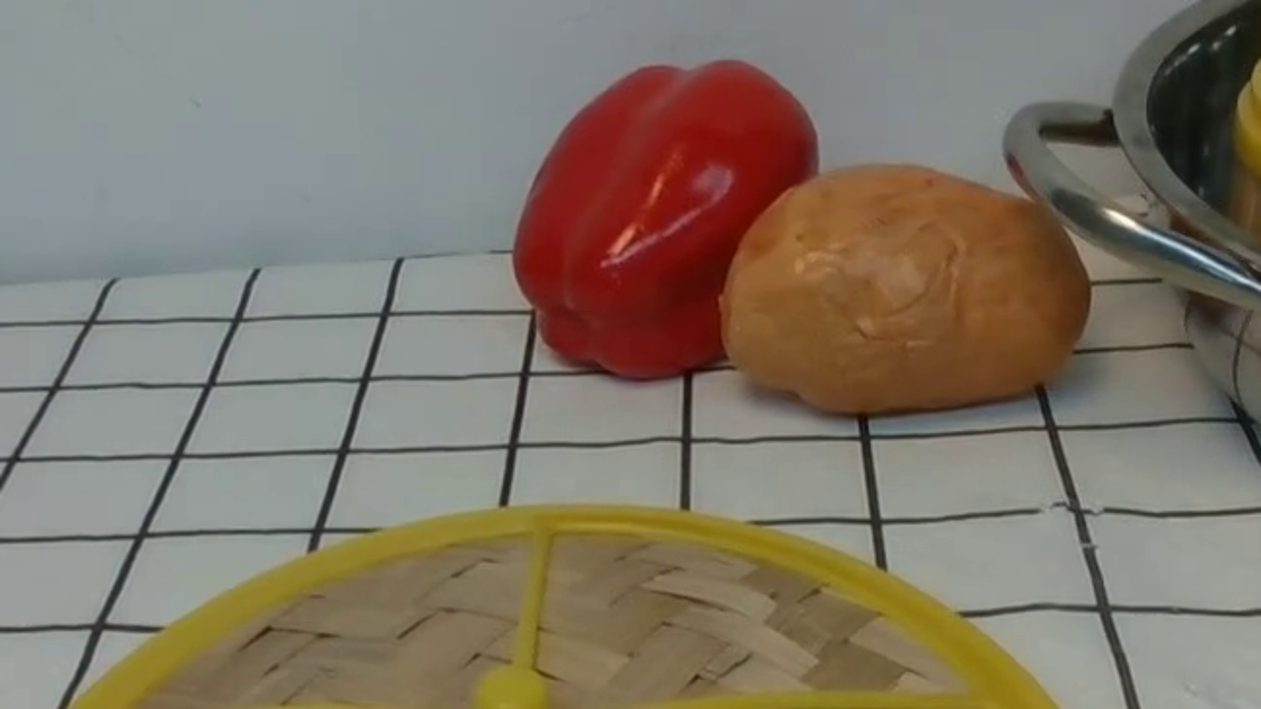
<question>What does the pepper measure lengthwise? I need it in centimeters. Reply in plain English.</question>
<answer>I'd put the pepper at 9.0cm.</answer>
